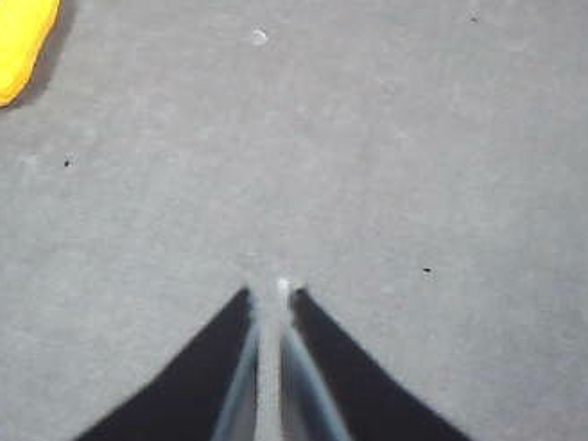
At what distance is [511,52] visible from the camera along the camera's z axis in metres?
0.637

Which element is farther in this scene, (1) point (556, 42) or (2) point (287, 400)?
(1) point (556, 42)

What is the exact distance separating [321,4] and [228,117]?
0.142 metres

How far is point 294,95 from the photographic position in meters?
0.590

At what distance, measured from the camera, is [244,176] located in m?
0.547

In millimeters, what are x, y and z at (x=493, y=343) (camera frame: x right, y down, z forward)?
(121, 74, 503)

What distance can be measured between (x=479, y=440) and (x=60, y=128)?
334 mm

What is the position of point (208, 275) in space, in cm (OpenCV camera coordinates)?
(-5.3, 3.4, 50.6)

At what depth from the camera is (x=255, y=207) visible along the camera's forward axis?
53.6 cm

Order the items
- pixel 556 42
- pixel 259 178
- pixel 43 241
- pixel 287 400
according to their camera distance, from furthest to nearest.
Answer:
pixel 556 42
pixel 259 178
pixel 43 241
pixel 287 400

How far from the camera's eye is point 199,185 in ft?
1.770

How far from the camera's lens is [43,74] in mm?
573

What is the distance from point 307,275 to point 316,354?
1.342 ft

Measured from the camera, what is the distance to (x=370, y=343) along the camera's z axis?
49.4 cm

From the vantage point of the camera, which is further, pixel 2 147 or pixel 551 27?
pixel 551 27

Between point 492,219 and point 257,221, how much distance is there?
0.159 meters

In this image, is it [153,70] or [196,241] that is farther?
[153,70]

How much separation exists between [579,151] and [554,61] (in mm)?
88

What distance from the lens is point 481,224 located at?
0.547 metres

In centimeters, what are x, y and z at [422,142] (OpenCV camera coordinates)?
(9.2, -5.6, 58.0)

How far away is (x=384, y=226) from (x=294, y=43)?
0.172 m

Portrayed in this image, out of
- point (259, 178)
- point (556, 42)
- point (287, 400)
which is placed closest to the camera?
point (287, 400)

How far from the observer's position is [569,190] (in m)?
0.571
